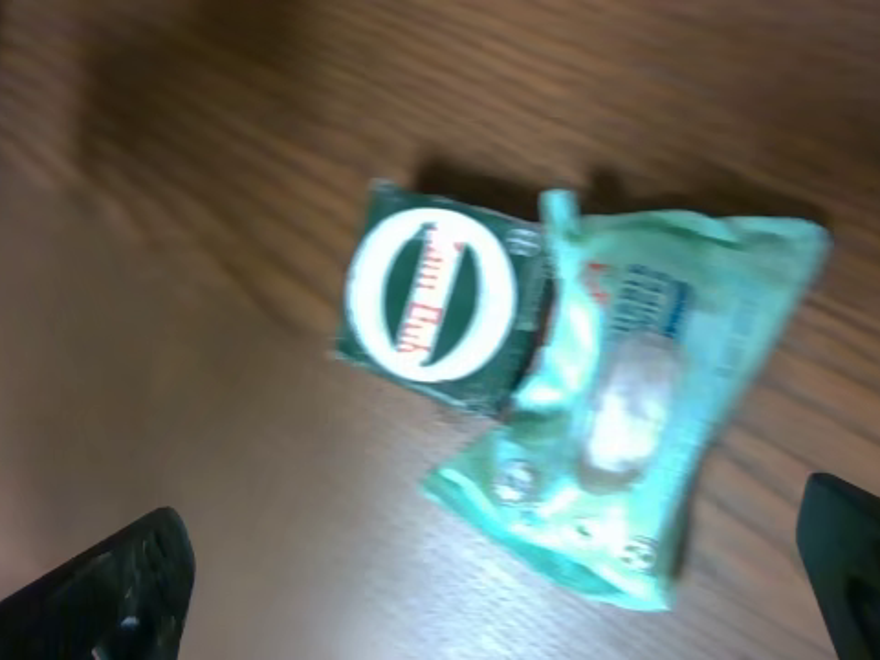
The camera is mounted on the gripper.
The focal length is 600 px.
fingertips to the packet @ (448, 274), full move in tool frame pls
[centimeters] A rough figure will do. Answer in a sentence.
I can touch the packet @ (448, 274) with my fingertips by moving 1 cm left, 1 cm up and 11 cm forward.

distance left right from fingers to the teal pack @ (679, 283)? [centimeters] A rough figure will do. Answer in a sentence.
I need to move sideways to line up with the teal pack, and the move is 5 cm right.

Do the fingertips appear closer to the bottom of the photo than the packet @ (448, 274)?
Yes.

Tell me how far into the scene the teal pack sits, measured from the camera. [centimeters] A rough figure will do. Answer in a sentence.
Along the camera's viewing axis, the teal pack is 16 cm out.

